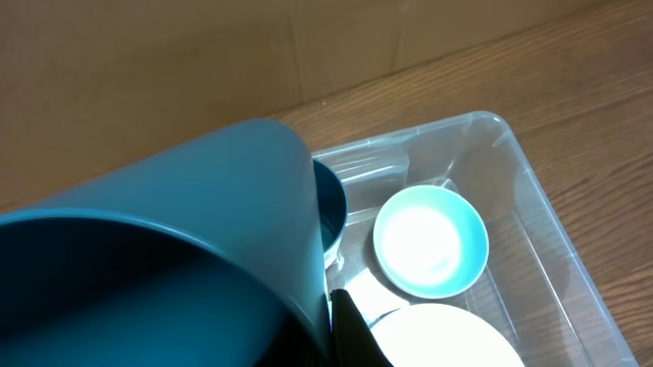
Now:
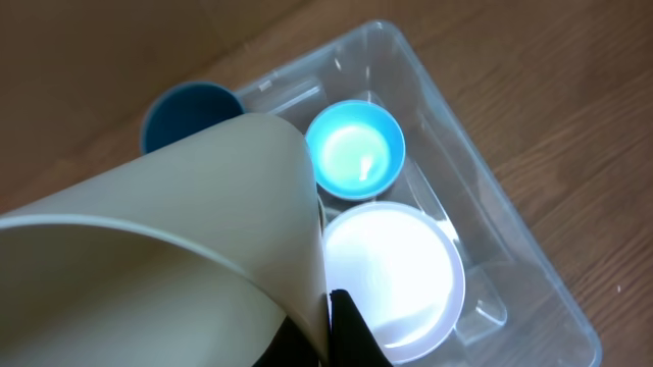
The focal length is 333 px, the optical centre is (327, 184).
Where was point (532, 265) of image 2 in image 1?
out of view
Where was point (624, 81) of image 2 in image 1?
out of view
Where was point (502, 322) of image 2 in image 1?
out of view
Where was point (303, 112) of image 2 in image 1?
[379, 186]
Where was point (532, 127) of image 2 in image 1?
[625, 255]
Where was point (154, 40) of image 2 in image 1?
[241, 81]
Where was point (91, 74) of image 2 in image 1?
[169, 101]
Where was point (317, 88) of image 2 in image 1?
[403, 165]
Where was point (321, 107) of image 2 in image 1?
[398, 184]
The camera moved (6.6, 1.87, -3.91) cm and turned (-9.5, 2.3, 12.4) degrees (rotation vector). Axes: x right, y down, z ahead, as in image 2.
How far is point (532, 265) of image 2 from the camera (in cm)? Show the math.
Same point in image 1: out of view, so can't triangulate
Depth ≈ 32.2 cm
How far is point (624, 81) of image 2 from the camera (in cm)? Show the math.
Same point in image 1: out of view, so can't triangulate
Depth ≈ 45.4 cm
